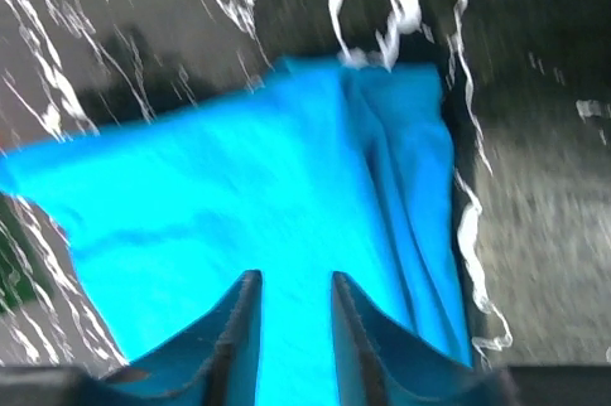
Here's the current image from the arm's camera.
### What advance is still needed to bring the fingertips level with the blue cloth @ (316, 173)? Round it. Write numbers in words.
Four centimetres.

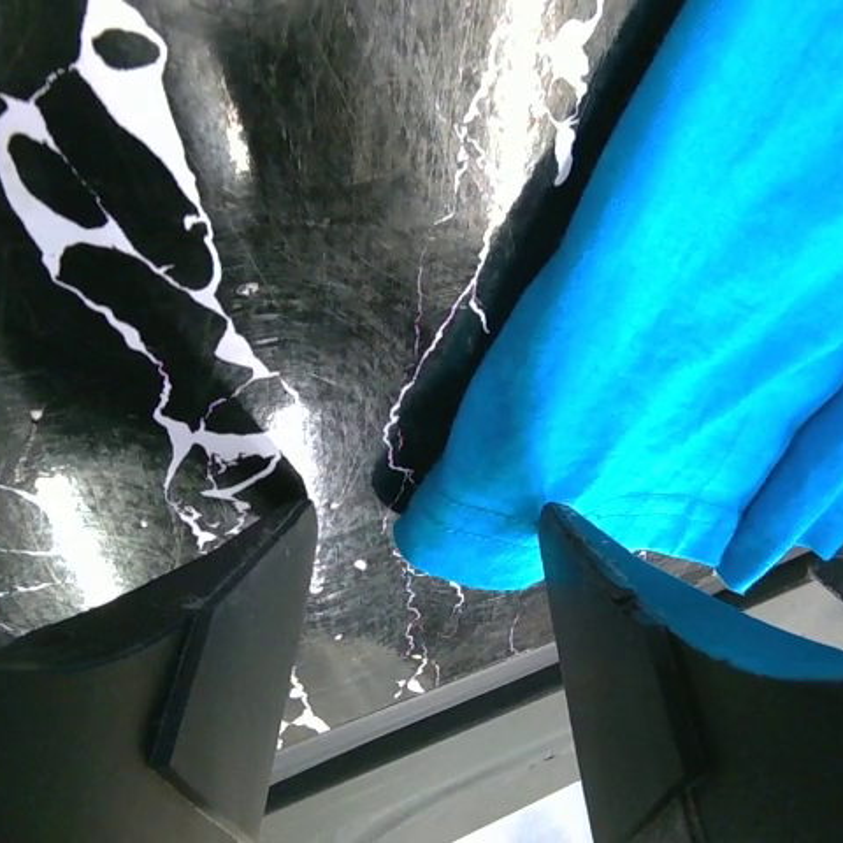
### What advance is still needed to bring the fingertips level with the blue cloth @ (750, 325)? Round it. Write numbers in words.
Four centimetres.

